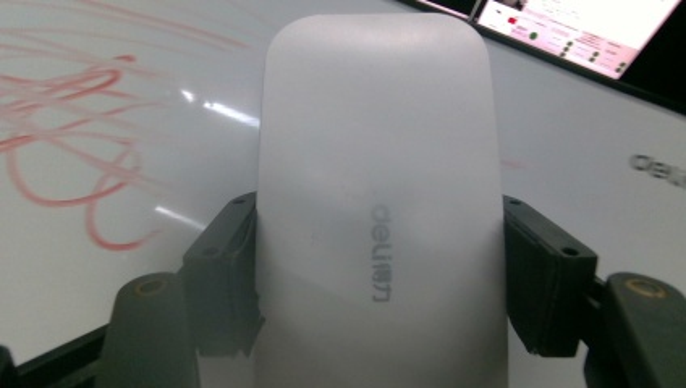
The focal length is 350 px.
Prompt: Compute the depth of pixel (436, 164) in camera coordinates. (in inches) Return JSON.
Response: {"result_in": 3.4}

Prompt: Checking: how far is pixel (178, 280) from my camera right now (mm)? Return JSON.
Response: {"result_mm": 66}

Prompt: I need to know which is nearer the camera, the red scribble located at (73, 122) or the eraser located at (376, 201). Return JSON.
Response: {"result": "eraser"}

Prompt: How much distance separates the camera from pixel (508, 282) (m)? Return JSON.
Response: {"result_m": 0.084}

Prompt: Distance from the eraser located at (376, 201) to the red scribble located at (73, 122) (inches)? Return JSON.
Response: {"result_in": 4.5}

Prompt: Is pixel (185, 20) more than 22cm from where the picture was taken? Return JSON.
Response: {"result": false}

